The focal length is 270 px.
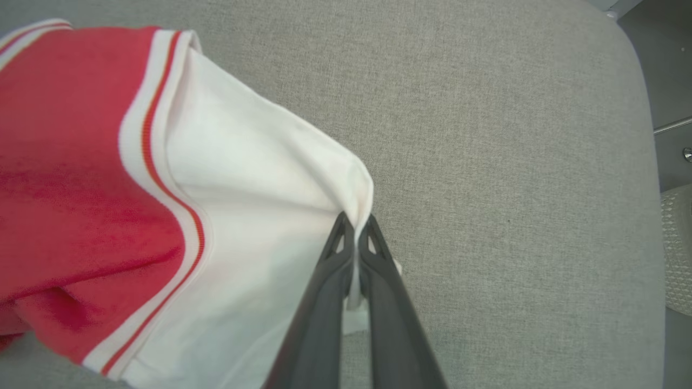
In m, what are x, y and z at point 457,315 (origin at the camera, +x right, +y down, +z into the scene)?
(0.072, 0.077, 0.169)

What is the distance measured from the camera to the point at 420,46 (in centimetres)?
20.3

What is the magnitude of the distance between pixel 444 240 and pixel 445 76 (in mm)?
123

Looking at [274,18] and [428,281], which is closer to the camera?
[428,281]

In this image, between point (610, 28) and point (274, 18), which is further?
point (610, 28)

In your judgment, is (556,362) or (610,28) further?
(610,28)

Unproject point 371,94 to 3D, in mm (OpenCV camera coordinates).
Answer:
(18, -72, 190)

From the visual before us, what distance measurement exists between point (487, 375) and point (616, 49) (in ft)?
1.019

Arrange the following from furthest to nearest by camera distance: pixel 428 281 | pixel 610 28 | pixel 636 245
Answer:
pixel 610 28 > pixel 636 245 > pixel 428 281

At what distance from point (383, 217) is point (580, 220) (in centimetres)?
15.0

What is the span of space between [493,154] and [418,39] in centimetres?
10.6

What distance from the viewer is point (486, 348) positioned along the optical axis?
16.9 cm

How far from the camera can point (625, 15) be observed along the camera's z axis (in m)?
0.361

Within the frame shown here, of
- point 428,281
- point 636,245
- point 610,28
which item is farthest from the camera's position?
point 610,28

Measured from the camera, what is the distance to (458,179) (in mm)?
184

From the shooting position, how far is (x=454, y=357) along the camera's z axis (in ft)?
0.543

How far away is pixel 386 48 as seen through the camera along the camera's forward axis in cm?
20.0

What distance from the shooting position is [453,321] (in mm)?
168

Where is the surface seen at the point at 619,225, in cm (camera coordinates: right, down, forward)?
(21.1, 2.3, 19.6)

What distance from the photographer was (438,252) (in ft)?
0.570

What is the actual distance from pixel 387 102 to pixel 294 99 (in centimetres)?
6.6

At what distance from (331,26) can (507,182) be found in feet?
0.574

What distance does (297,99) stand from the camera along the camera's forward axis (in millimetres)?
183
